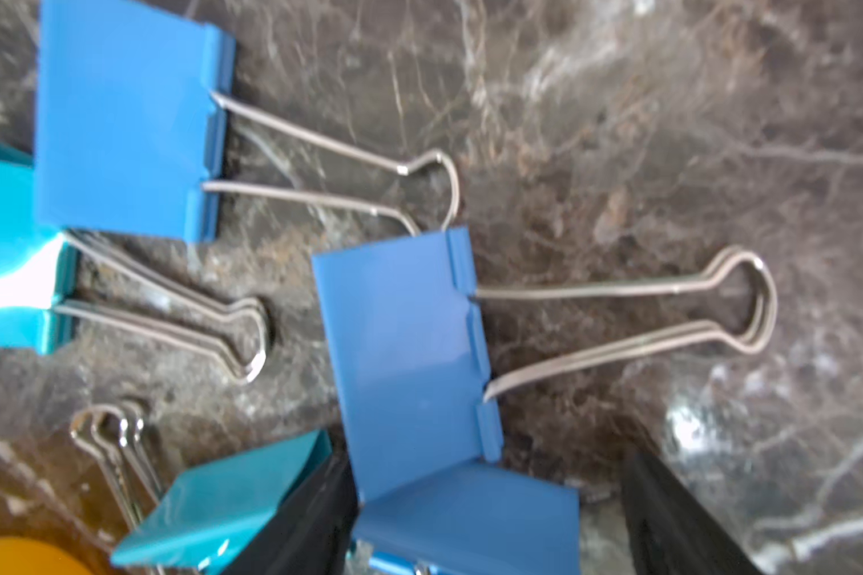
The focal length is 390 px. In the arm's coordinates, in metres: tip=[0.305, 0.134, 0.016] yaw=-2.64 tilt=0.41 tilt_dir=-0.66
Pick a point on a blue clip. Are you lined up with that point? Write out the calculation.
Blue clip: at (468, 523)
Where the gripper would land: (486, 475)
Error right in the image ≈ -0.002 m
Error up in the image ≈ -0.004 m
Image right, in the arm's axes = (cos(yaw), sin(yaw)) = (cos(-2.64), sin(-2.64)) = (-0.877, -0.481)
Image up, in the arm's axes = (-sin(yaw), cos(yaw)) = (0.481, -0.877)
Move = error right × image right + error up × image up = -0.002 × (-0.877, -0.481) + (-0.004) × (0.481, -0.877) = (0.000, 0.004) m
New position = tip + move = (0.305, 0.134) + (0.000, 0.004) = (0.305, 0.138) m
Distance to move = √(0.000² + 0.004²) = 0.004 m
Lined up (within 0.02 m)? 0.004 < 0.02, so yes
